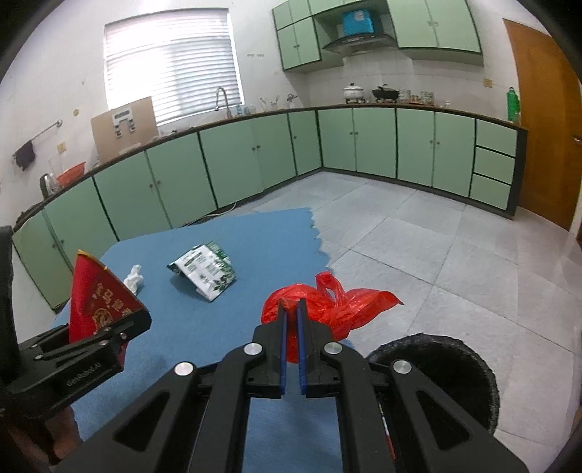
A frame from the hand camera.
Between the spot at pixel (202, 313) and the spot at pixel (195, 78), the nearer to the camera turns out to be the spot at pixel (202, 313).
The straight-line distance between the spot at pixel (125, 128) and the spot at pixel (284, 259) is 1.84 metres.
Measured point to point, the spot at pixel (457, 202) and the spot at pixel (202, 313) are 2.02 metres apart.
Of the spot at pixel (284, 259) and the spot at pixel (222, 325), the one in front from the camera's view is the spot at pixel (222, 325).
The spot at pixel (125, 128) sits 1.21 metres from the camera.
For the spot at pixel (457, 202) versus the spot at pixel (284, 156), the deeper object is the spot at pixel (284, 156).
